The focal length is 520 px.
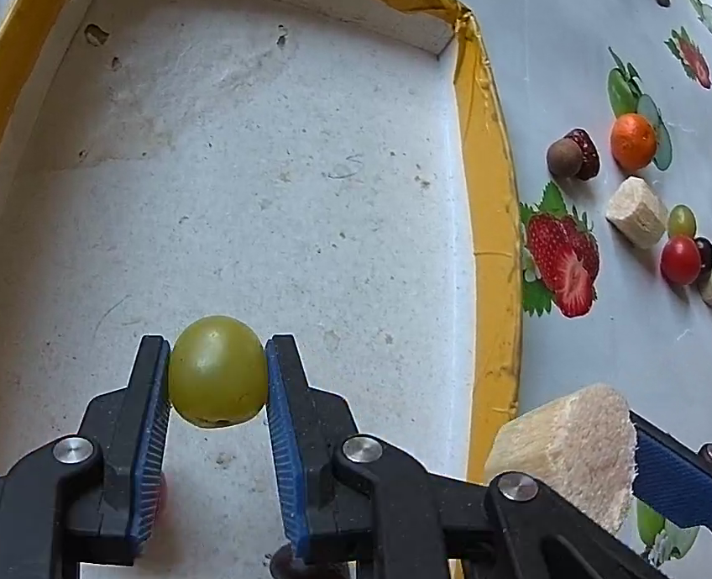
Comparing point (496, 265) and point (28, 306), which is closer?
point (28, 306)

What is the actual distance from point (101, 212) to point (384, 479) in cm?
13.7

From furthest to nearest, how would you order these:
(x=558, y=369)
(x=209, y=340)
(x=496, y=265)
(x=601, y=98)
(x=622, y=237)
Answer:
(x=601, y=98)
(x=622, y=237)
(x=558, y=369)
(x=496, y=265)
(x=209, y=340)

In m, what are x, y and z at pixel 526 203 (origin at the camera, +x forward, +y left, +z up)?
(0.260, -0.092, 0.041)

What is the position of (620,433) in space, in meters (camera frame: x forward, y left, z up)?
(0.111, -0.066, -0.036)

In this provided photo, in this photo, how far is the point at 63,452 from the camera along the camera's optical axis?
74mm

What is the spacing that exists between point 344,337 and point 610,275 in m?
0.179

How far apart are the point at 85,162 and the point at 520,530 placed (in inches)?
6.88

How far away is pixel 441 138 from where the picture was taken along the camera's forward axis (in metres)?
0.238

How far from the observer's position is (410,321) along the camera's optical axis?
205 mm

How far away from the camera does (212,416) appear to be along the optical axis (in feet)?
0.363

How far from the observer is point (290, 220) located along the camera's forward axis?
7.68 inches

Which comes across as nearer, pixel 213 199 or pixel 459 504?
pixel 459 504

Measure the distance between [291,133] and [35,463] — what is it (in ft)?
0.550

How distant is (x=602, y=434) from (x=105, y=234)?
0.534 ft

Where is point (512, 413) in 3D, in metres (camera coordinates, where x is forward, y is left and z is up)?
(0.173, -0.056, -0.044)

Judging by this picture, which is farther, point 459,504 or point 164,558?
point 164,558

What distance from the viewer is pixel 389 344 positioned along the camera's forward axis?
199 mm

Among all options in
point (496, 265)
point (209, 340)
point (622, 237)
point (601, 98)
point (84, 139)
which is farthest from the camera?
point (601, 98)

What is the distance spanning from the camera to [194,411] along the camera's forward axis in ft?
0.360

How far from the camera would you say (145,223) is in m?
0.170

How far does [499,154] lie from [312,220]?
3.25 inches

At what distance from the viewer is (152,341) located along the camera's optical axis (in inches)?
4.40
